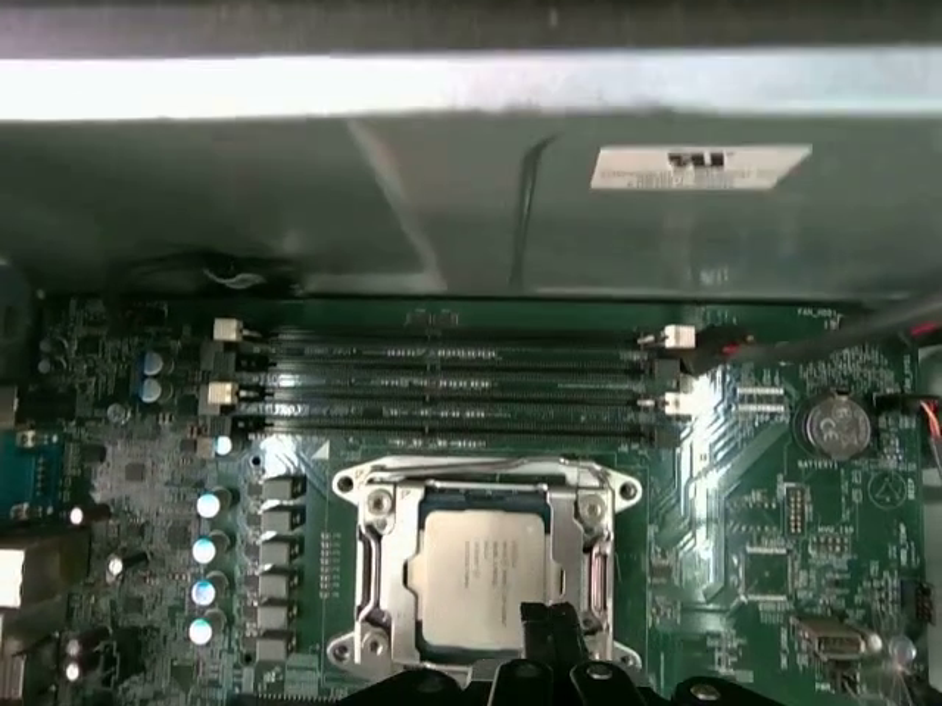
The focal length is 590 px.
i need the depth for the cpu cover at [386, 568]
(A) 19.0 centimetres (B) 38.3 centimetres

A

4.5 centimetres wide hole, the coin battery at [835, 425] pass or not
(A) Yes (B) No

A

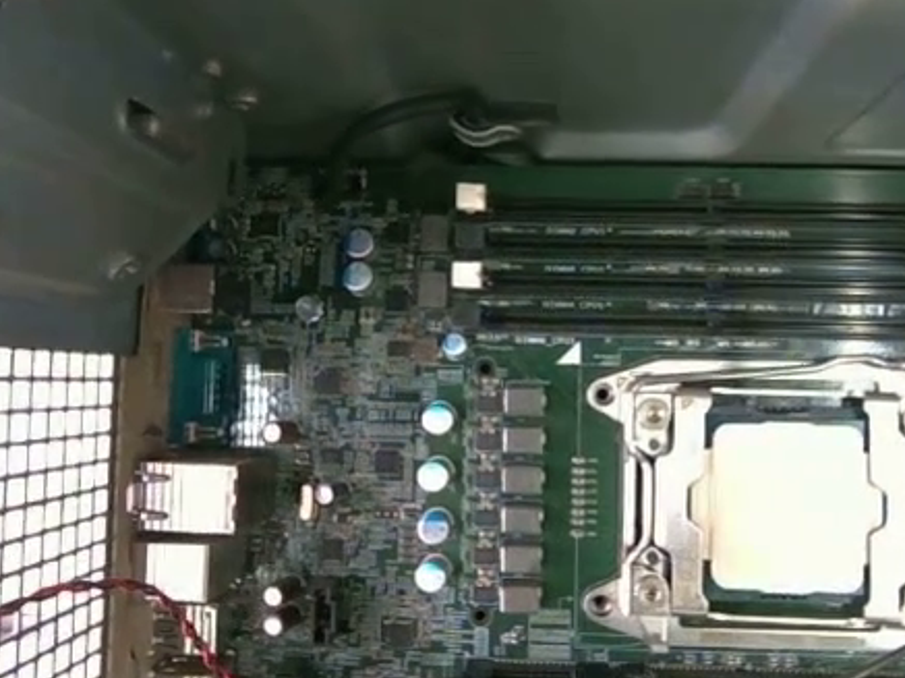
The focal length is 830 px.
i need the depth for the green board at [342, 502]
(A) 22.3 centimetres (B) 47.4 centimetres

A

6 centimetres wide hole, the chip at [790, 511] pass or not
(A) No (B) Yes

B

